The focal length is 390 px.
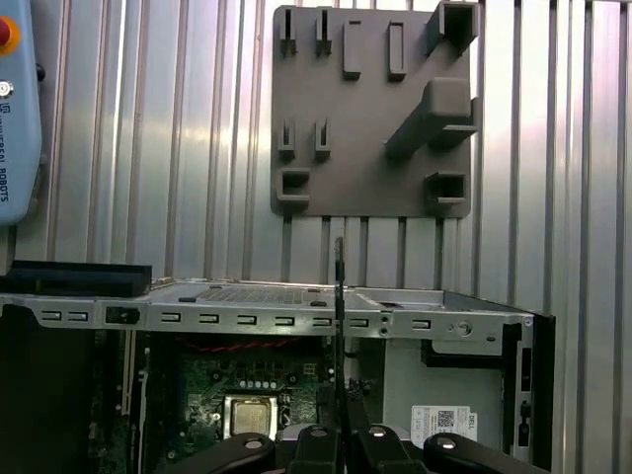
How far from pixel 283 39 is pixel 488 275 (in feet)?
1.03

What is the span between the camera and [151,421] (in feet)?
1.04

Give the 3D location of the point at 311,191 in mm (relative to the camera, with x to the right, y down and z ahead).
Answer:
(-3, -52, 398)

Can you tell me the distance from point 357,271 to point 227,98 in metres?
0.22

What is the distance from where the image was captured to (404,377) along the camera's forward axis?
0.25 meters

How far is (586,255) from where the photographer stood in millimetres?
410

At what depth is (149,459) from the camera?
317 mm

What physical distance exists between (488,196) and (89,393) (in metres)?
0.45

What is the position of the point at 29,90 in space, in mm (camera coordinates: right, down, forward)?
(-262, -139, 355)

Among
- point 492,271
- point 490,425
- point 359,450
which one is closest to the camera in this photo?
point 359,450

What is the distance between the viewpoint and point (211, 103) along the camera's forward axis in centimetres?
40.1

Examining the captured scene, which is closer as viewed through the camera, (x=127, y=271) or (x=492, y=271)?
(x=127, y=271)

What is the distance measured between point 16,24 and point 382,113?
353mm

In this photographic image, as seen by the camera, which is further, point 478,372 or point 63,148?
point 63,148

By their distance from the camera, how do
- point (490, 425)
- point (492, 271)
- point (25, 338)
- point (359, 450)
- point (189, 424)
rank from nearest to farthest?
point (359, 450), point (490, 425), point (25, 338), point (189, 424), point (492, 271)

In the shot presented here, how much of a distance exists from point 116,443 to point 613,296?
52.8cm

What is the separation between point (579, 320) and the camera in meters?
0.41

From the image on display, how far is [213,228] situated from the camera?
0.40m

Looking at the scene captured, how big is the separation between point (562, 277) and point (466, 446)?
376mm

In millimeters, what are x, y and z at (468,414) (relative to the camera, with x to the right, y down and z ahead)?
(98, 110, 248)

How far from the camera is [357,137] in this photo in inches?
15.77

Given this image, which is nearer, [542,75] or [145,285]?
[145,285]

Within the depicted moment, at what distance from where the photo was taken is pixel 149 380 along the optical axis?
310mm
